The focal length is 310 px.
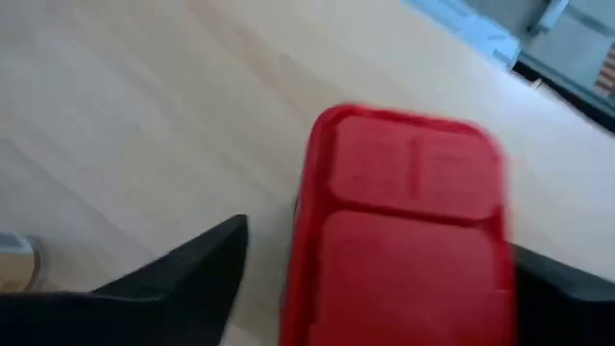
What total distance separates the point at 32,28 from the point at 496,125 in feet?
0.821

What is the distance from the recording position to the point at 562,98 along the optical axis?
357 mm

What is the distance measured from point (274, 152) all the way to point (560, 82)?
0.374 m

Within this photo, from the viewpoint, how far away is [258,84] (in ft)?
0.534

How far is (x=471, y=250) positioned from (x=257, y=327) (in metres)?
0.099

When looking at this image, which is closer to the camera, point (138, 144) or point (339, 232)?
point (339, 232)

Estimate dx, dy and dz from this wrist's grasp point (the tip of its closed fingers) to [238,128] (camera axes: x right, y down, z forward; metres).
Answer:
(-0.048, -0.042, 0.045)

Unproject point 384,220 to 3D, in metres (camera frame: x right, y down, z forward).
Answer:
(0.015, 0.009, 0.064)

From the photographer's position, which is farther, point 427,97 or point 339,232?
point 427,97

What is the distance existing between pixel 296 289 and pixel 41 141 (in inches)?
5.93

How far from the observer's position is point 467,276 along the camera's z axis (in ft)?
0.204

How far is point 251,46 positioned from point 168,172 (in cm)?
8.1

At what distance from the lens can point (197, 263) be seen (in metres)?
0.069

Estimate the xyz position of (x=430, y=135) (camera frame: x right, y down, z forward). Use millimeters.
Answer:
(27, -9, 72)

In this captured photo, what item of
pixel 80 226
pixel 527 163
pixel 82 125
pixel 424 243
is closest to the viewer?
pixel 424 243

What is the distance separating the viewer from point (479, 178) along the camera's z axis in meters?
0.070

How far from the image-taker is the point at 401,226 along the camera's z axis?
0.064m

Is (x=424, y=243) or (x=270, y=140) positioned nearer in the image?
(x=424, y=243)

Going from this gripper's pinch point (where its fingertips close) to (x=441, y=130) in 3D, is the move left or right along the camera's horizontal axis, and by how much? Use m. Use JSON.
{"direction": "right", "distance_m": 0.019}

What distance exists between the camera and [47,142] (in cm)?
14.2

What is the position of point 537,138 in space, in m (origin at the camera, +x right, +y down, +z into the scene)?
(0.125, -0.020, 0.172)

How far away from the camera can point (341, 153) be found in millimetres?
68

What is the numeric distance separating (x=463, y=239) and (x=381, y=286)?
0.021 meters

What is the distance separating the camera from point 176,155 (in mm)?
147

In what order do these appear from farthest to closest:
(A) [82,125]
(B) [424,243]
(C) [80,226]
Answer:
(C) [80,226]
(A) [82,125]
(B) [424,243]

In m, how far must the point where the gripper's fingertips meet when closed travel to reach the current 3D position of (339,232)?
0.047

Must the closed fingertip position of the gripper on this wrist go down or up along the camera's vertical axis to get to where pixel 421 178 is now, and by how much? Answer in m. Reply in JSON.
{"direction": "up", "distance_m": 0.018}
